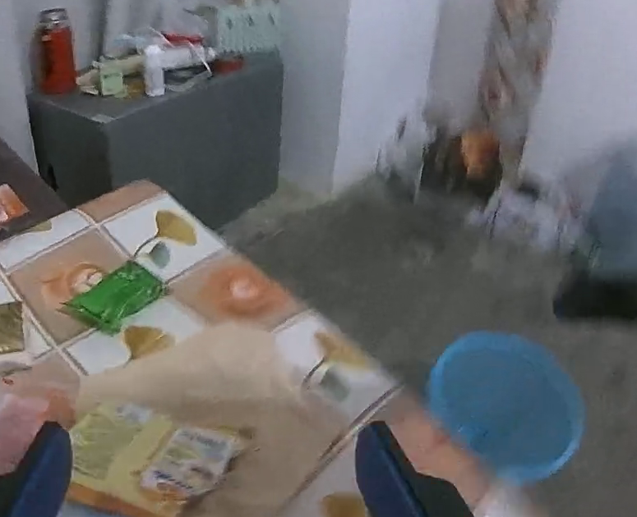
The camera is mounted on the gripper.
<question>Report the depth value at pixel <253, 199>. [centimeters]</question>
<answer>approx. 135.7 centimeters</answer>
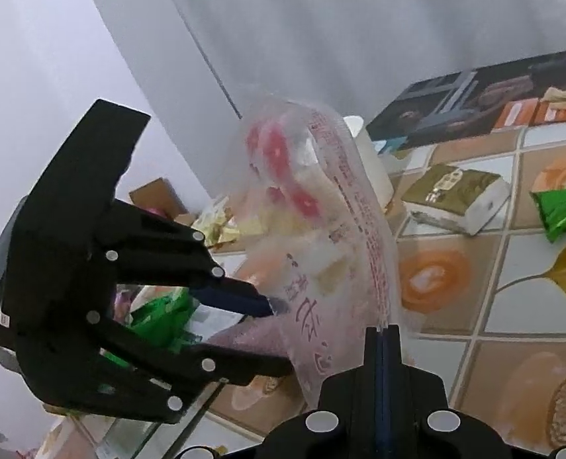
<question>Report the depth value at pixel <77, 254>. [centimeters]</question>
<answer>approx. 12.2 centimeters</answer>
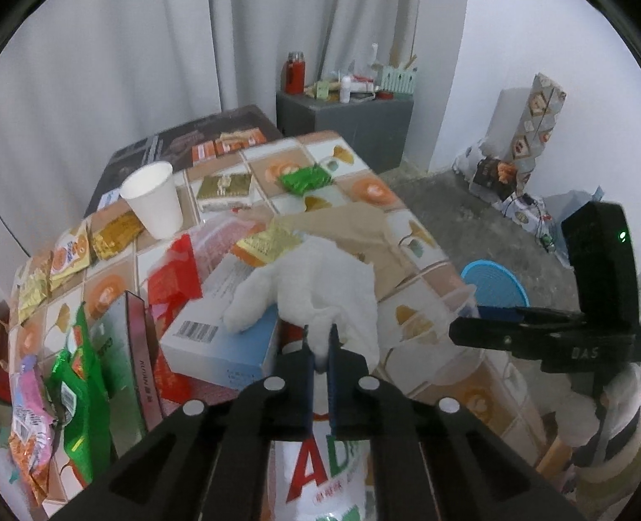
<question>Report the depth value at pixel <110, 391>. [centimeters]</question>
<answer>approx. 13.8 centimeters</answer>
